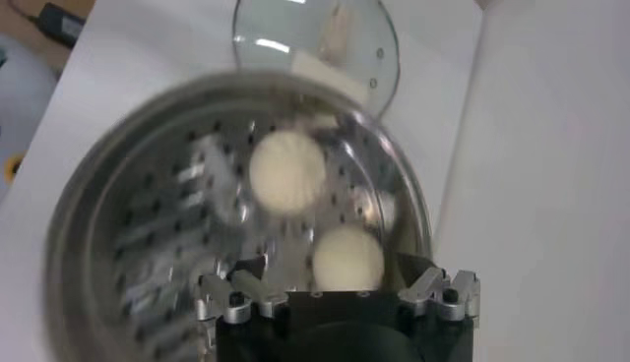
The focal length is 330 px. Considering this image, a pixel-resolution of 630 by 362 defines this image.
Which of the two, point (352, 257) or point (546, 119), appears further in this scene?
point (546, 119)

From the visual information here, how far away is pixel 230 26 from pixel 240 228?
320mm

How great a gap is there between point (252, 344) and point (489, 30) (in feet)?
2.35

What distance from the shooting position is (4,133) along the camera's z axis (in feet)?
2.50

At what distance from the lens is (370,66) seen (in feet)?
1.76

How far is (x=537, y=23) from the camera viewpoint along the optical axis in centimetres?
54.3

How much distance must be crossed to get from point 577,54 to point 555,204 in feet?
0.75

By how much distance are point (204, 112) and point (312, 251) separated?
0.17 metres

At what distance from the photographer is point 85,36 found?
0.40m

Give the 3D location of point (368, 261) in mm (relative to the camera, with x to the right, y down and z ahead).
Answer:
(49, 71, 310)

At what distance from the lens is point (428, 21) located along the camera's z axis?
1.930 ft

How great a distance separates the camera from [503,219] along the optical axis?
1.600ft

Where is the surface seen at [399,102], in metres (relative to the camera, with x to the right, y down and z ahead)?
(0.139, -0.144, 0.553)

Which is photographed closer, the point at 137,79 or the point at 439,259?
the point at 137,79

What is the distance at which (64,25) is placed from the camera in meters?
1.05

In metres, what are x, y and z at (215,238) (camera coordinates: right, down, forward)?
(-0.095, 0.048, 0.300)

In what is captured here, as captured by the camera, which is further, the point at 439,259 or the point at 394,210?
the point at 439,259

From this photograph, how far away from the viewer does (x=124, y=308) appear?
0.27m

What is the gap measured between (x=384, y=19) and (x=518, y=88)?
10.00 inches

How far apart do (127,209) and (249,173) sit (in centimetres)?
10.9

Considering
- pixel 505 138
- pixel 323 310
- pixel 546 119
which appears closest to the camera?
pixel 323 310

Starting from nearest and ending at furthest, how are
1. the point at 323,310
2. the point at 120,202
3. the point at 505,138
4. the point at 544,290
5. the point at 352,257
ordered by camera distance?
the point at 323,310, the point at 120,202, the point at 352,257, the point at 544,290, the point at 505,138

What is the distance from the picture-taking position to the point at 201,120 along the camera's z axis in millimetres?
301
